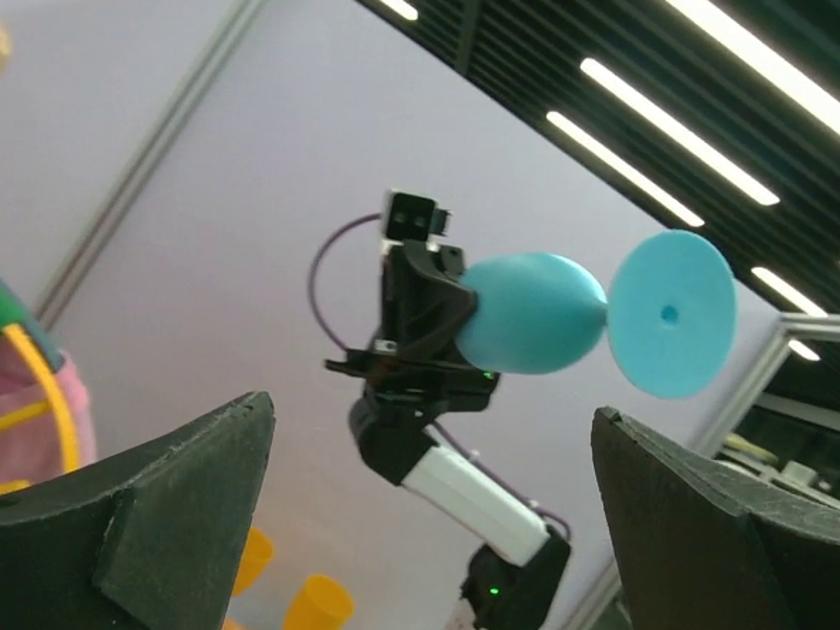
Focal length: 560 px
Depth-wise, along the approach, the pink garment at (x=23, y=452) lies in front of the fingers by 1.9 inches.
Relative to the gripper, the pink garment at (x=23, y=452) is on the left.
